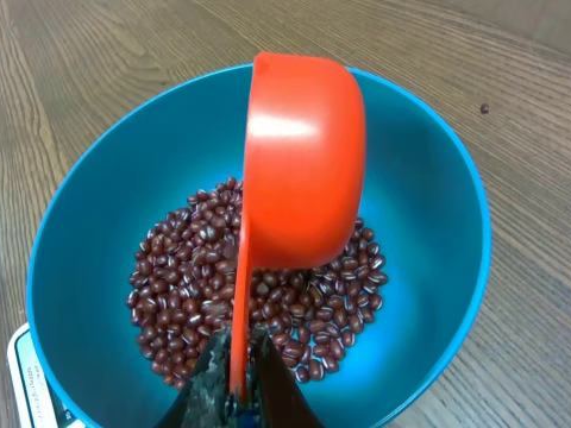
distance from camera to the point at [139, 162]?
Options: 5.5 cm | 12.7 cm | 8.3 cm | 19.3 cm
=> 19.3 cm
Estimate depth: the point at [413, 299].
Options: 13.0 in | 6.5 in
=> 6.5 in
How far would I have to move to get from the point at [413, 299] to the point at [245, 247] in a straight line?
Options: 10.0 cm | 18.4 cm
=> 10.0 cm
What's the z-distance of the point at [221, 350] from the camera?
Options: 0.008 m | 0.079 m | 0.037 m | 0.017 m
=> 0.079 m
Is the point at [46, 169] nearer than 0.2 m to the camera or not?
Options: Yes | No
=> No
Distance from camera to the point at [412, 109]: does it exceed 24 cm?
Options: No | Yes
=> No
